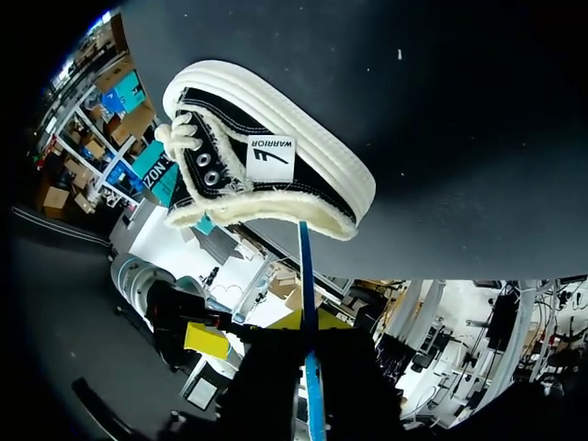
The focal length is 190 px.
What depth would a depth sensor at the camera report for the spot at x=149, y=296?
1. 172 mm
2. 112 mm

1.

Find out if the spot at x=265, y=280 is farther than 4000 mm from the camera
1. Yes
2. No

2.

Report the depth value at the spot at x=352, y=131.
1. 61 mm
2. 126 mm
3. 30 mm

2.

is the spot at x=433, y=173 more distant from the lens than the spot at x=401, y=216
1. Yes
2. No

2.

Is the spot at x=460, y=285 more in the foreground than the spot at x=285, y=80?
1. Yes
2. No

2.

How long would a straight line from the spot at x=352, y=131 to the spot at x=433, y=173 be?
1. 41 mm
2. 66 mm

2.

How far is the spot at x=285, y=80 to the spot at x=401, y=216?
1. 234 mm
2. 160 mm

2.

